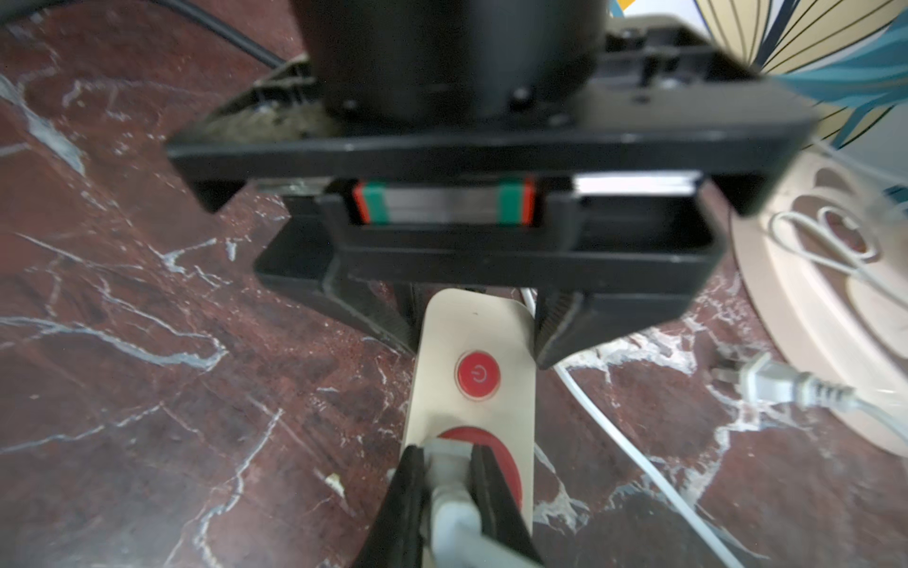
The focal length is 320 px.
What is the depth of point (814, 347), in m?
0.194
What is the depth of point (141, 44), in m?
0.166
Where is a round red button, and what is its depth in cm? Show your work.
Pixel: (477, 368)
Edges: (456, 375), (500, 375)
Apparent size = 500 - 456 = 44 px
Real size ~ 1.6 cm
Depth = focal length * real size / apparent size = 320 * 1.6 / 44 = 11.6 cm
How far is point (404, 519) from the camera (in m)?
0.064
